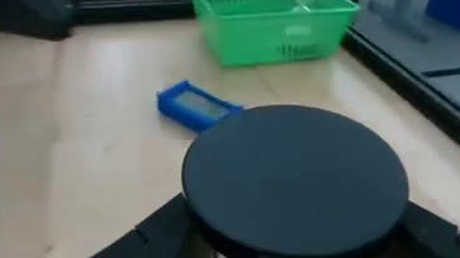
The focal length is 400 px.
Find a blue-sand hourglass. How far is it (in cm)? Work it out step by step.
Location: (294, 179)
Endpoints: (198, 226), (394, 226)
Size in pixels = 394 − 198 = 196 px
Physical size ≈ 3.7 cm
Depth = focal length × physical size ÷ size in pixels = 400 × 3.7 ÷ 196 = 7.6 cm
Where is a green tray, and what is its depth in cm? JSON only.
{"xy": [274, 19], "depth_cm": 36.9}
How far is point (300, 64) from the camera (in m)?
0.409
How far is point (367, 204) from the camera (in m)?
0.078
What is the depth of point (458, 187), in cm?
27.7
